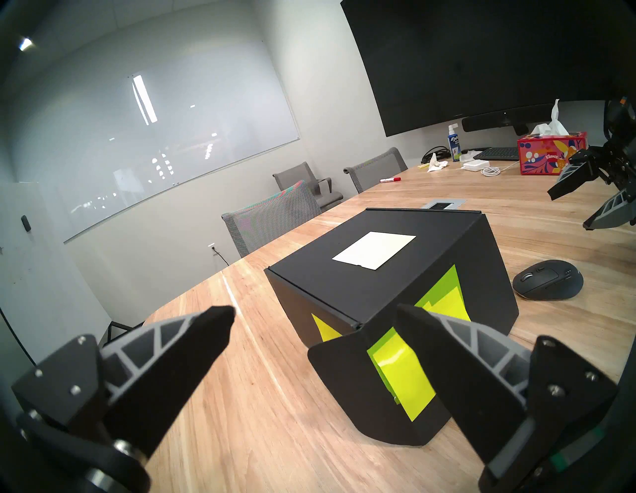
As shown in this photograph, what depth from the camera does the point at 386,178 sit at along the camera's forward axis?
55.38 inches

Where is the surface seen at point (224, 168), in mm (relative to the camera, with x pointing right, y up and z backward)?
(-966, 798, -2473)

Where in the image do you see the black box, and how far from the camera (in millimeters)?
(309, 275), 293 millimeters

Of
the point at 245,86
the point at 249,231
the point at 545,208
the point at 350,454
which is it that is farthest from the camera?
the point at 245,86

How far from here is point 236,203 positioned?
2587 millimetres

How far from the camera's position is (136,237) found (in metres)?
2.190

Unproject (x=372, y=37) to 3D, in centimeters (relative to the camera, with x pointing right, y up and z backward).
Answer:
(33.8, 124.7, -128.4)

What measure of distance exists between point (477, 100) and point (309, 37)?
1620 mm

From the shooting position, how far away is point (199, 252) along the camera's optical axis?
2493 millimetres

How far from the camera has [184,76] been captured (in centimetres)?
214.3

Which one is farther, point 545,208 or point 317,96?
point 317,96

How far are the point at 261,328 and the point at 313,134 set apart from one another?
2.467 m

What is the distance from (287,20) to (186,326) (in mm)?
2839

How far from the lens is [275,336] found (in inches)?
17.84

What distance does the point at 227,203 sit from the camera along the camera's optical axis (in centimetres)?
254.5

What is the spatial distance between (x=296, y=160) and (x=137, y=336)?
9.650ft

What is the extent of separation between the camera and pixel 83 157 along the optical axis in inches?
72.65

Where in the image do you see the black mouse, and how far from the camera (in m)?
[546,283], 0.281 m

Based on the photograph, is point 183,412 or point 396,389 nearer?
point 396,389
